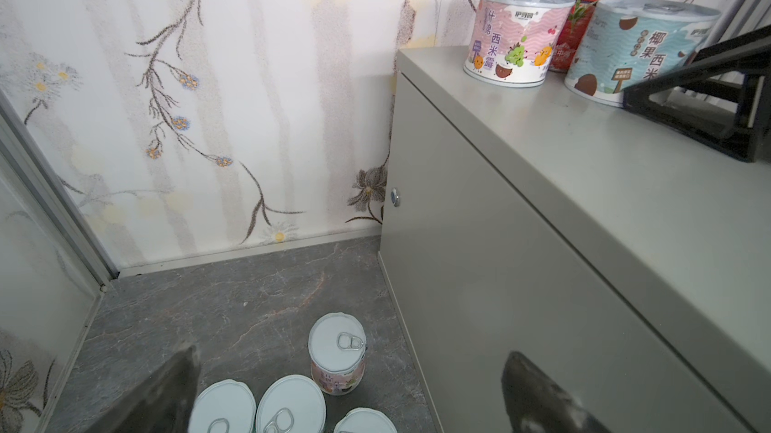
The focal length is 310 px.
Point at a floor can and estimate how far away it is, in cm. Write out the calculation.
Location: (291, 412)
Edges: (256, 419), (325, 419)
Apparent span = 325 − 256 = 69 px
Real span ≈ 7.5 cm
Depth = focal length × real span / apparent span = 310 × 7.5 / 69 = 33.7 cm
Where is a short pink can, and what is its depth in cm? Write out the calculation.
Location: (337, 337)
Edges: (309, 354), (365, 354)
Apparent span = 365 − 309 = 56 px
Real span ≈ 6.9 cm
Depth = focal length × real span / apparent span = 310 × 6.9 / 56 = 38.2 cm
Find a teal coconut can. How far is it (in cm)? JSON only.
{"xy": [641, 37], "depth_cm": 22.1}
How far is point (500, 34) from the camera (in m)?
0.257
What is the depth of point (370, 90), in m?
0.506
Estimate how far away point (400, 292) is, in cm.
46.6
